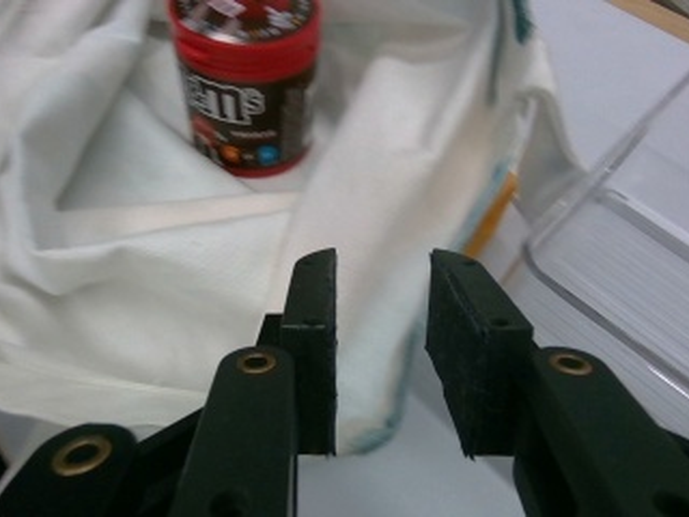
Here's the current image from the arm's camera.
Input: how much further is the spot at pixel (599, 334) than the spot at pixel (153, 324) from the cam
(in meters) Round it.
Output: ~0.03 m
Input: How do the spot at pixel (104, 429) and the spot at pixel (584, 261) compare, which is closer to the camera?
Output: The spot at pixel (104, 429)
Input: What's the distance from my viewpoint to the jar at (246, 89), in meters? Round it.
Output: ~0.19 m
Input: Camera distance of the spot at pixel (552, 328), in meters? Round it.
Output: ~0.21 m
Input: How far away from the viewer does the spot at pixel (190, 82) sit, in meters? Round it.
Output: ~0.20 m
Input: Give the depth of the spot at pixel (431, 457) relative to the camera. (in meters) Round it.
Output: ~0.17 m
